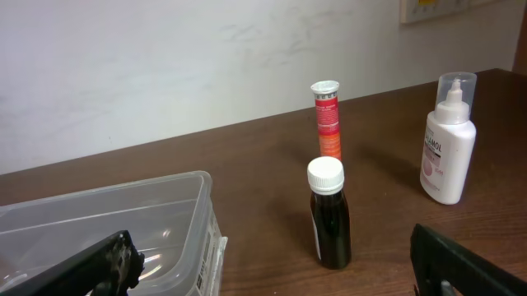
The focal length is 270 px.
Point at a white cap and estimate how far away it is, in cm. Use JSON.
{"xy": [324, 167], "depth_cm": 22.1}
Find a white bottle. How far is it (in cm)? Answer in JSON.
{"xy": [450, 130], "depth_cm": 26.3}
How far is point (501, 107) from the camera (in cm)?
44.4
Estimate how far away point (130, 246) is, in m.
0.087
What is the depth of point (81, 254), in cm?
7.1
